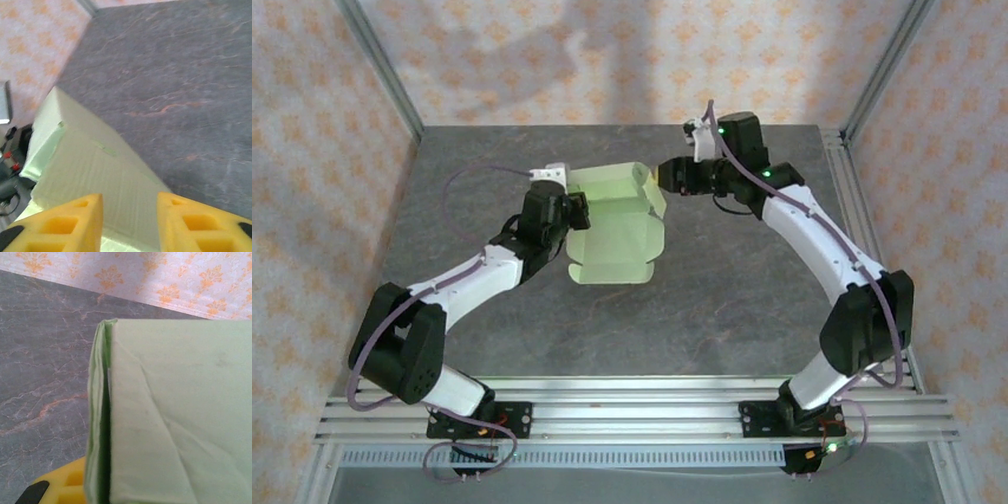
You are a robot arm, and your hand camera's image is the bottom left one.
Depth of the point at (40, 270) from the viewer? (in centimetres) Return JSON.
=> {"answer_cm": 37.8}
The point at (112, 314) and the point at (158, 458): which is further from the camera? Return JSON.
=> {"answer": "point at (112, 314)"}
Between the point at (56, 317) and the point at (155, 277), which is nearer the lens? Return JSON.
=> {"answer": "point at (56, 317)"}
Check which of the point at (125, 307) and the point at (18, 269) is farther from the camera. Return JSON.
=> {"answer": "point at (125, 307)"}
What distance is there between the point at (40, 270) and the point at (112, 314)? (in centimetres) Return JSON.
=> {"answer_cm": 15.9}
